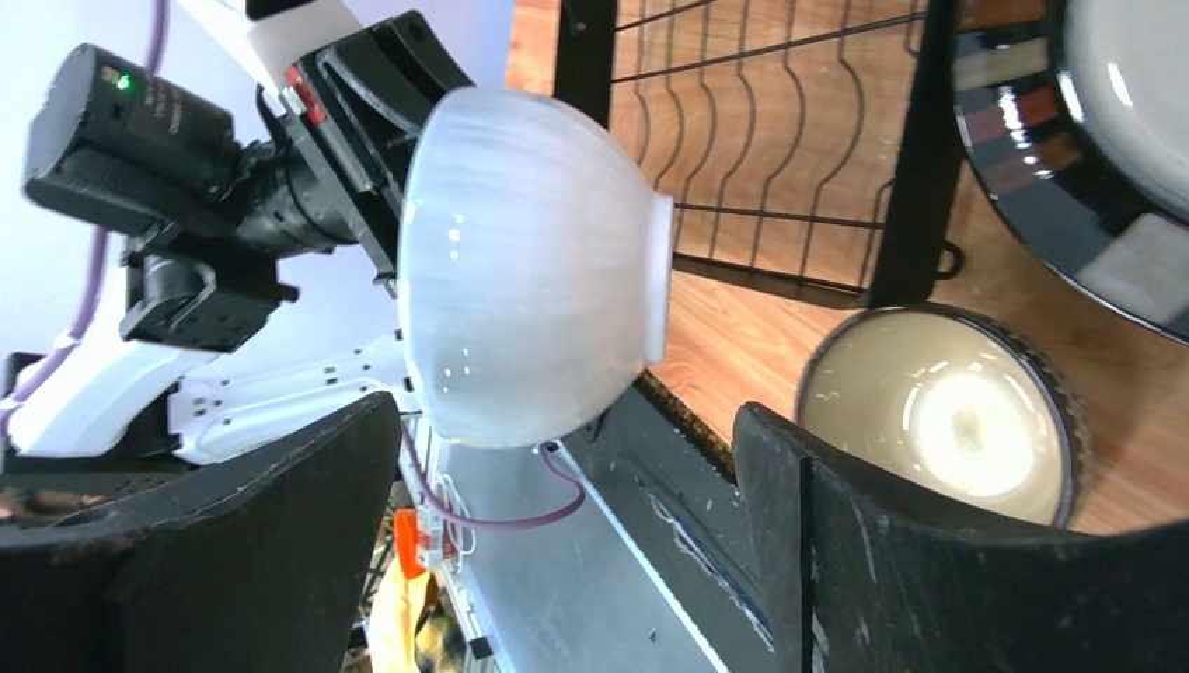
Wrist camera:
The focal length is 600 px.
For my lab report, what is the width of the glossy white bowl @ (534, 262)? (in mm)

Around 76 mm, I'd say.

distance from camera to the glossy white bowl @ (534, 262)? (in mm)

154 mm, roughly.

